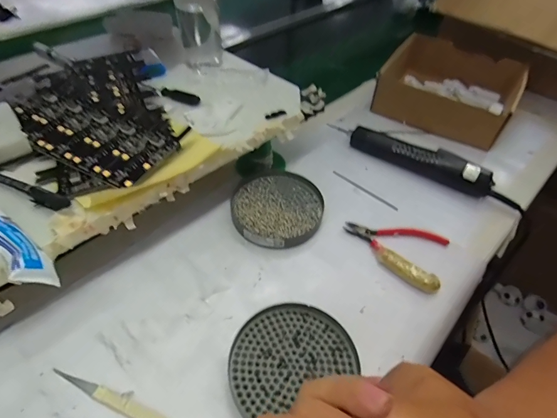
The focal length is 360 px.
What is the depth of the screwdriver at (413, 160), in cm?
51.3
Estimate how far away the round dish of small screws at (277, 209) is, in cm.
44.5
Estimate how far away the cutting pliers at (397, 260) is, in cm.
41.3
